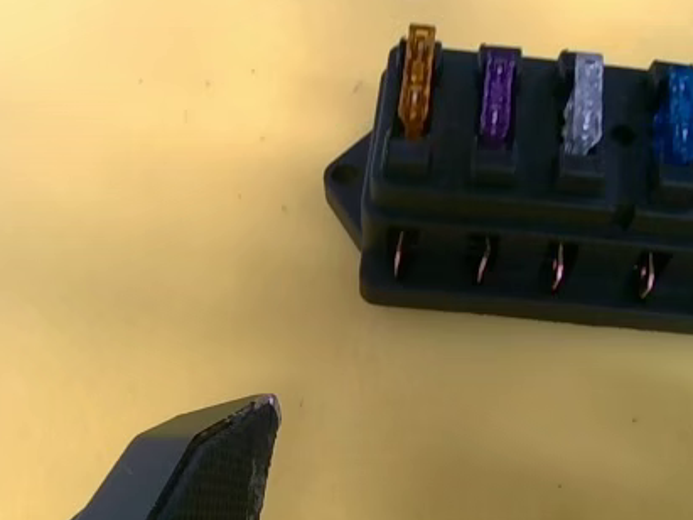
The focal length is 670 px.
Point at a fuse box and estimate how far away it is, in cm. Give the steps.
Pixel: (602, 215)
Opposite edges: (585, 322), (616, 66)
Size in pixels = √((616 − 585)² + (322 − 66)²) = 258 px
Physical size ≈ 4.8 cm
Depth = focal length × physical size ÷ size in pixels = 670 × 4.8 ÷ 258 = 12.5 cm
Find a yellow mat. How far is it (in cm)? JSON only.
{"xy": [107, 164], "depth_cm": 14.5}
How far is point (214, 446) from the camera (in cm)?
7.6
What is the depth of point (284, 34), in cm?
16.1
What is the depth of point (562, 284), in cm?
12.5
